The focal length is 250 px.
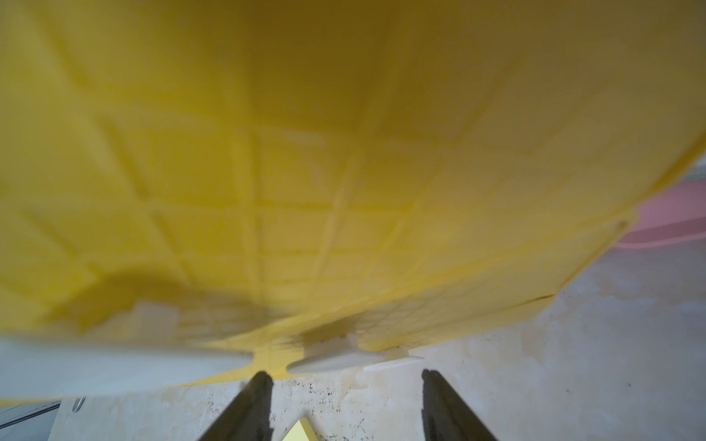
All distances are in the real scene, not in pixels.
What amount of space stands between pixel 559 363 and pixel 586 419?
27 mm

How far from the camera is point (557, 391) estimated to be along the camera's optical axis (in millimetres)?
147

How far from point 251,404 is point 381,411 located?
0.495 ft

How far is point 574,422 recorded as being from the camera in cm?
14.0

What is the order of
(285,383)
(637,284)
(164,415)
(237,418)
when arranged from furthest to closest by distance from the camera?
(164,415) → (285,383) → (637,284) → (237,418)

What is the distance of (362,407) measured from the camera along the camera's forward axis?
198mm

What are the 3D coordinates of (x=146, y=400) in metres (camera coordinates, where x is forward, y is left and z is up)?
(0.334, 0.273, -0.213)

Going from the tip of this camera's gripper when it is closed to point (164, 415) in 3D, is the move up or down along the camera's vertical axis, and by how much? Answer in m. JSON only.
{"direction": "down", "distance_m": 0.163}

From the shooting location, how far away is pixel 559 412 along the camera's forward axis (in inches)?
5.67

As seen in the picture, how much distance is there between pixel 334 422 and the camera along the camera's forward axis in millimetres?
205

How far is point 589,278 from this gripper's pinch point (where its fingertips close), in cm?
16.7

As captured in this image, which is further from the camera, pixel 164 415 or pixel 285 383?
pixel 164 415

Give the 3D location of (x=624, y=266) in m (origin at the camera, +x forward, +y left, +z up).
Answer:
(0.151, -0.169, -0.020)

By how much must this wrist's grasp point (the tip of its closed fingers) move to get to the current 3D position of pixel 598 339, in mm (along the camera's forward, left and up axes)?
(51, -148, -9)

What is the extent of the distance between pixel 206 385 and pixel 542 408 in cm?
32.3

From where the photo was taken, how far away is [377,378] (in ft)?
0.655

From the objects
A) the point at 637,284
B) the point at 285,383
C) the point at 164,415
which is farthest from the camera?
the point at 164,415

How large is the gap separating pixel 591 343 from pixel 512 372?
0.047 m

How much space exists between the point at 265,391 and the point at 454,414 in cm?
6.1

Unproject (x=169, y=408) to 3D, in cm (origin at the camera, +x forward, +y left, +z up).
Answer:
(30.8, 22.4, -20.5)

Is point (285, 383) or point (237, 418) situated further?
point (285, 383)

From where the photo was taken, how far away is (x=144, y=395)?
1.116 feet

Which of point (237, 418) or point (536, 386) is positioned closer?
point (237, 418)

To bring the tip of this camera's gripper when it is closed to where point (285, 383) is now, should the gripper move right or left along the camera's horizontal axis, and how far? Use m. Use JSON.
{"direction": "left", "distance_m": 0.061}

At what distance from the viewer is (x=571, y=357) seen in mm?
149

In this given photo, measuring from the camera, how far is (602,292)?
0.152 meters

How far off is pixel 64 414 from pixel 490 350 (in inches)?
27.28
